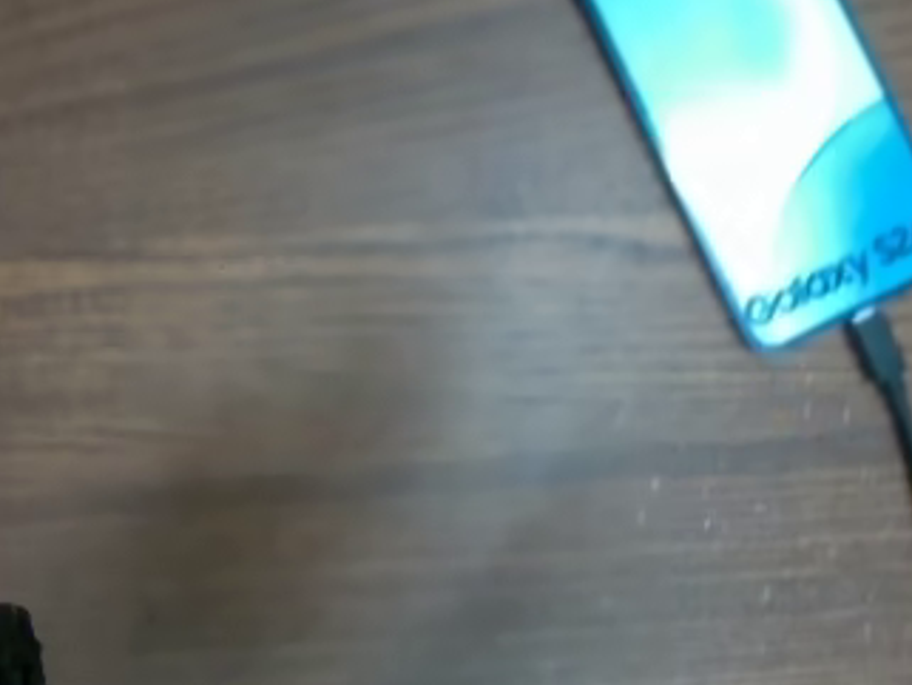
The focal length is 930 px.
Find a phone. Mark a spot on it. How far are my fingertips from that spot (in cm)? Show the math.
Where the fingertips would meet: at (481, 659), depth ≈ 9.5 cm
Phone: at (762, 103), depth ≈ 28.6 cm
Ahead = object depth − fingertip depth = 28.6 − 9.5 = 19.1 cm
Right of the fingertips ≈ 8.5 cm
Down from the fingertips ≈ -10.5 cm
Distance = √(ahead² + right² + down²) = √(19.1² + 8.5² + (-10.5)²) = 23.4 cm
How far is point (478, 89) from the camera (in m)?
0.289
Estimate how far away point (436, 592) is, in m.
0.278
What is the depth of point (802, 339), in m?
0.284
